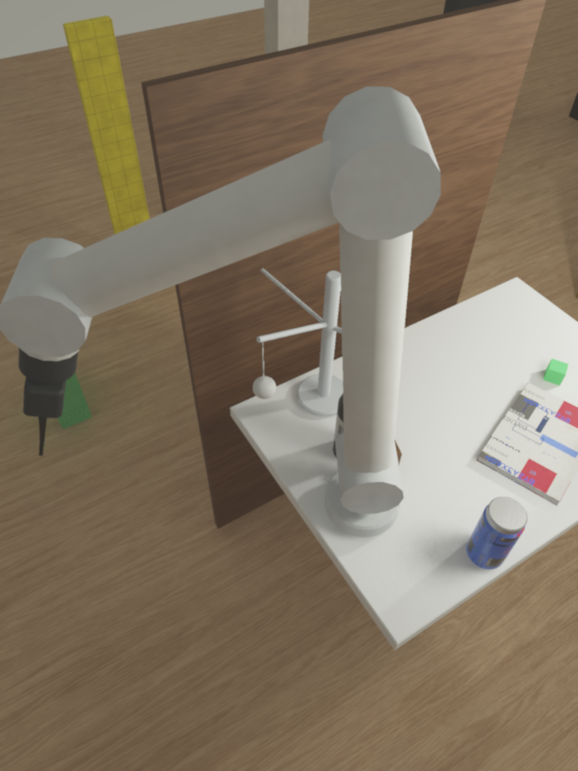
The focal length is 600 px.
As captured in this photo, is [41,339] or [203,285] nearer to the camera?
[41,339]

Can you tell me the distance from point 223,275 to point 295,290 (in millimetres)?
200

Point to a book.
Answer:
(536, 444)

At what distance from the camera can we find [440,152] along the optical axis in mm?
1273

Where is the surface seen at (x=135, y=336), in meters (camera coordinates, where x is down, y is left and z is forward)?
(-0.194, 0.616, 2.404)

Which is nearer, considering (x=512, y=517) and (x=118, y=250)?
(x=118, y=250)

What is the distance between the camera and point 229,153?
3.281 ft

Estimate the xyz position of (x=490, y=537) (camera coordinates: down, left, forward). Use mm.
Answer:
(229, -305, 909)

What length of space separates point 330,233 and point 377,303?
2.111ft

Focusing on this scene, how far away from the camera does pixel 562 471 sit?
108.6 cm

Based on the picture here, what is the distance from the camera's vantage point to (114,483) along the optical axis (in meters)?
1.960

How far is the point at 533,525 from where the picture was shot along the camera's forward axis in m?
1.034

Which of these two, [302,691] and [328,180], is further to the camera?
[302,691]

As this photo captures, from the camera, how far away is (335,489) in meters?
1.035

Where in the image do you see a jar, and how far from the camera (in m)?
(497, 532), 0.895 m

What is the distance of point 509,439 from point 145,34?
4.607m

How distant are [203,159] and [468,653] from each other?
1415 millimetres

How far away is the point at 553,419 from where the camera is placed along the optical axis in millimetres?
1164

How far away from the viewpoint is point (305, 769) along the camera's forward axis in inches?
56.91
